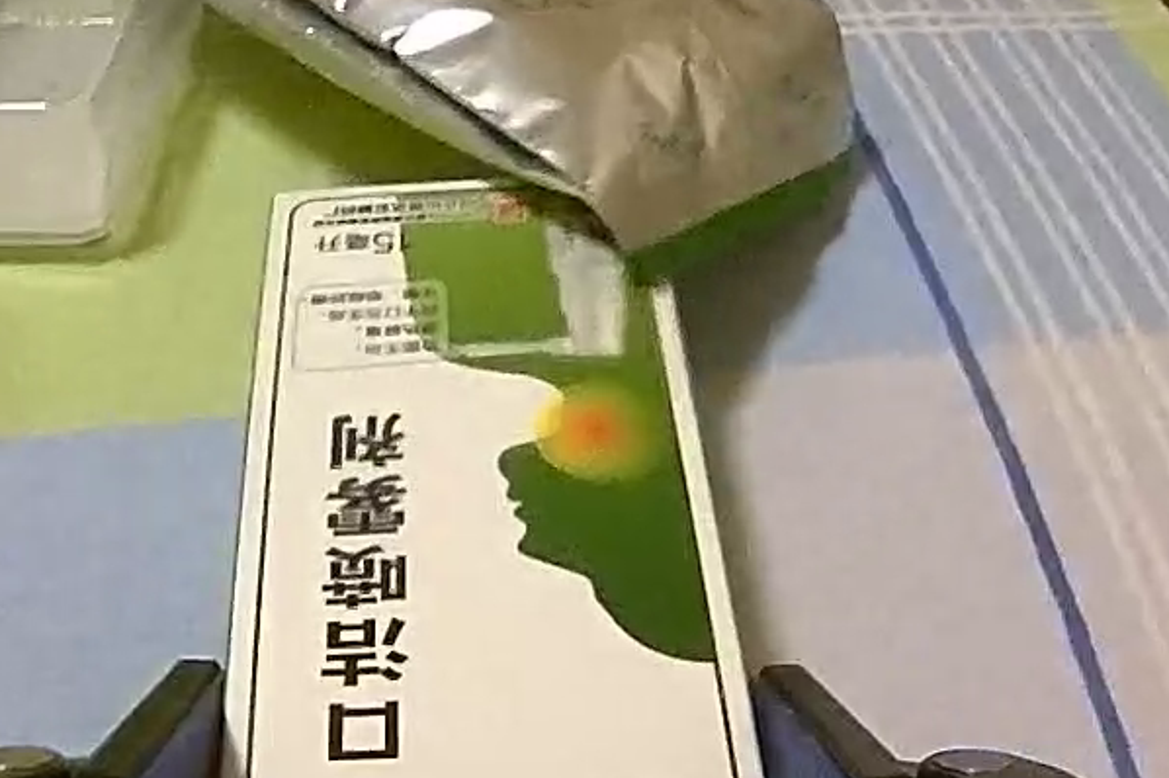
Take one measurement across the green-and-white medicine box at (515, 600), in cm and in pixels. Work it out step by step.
Real size ≈ 5.0 cm
Opposite edges: (231, 600), (730, 600)
Size in the image = 730 − 231 = 499 px
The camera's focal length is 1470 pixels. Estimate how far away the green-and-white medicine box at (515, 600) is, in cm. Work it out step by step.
Distance from the camera = focal length × real size / size in the image = 1470 × 5.0 / 499 = 14.7 cm
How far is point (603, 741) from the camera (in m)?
0.133
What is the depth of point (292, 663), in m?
0.141
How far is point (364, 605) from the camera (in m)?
0.146
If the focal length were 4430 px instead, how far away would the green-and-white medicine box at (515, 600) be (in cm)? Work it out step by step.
Distance from the camera = focal length × real size / size in the image = 4430 × 5.0 / 499 = 44.4 cm
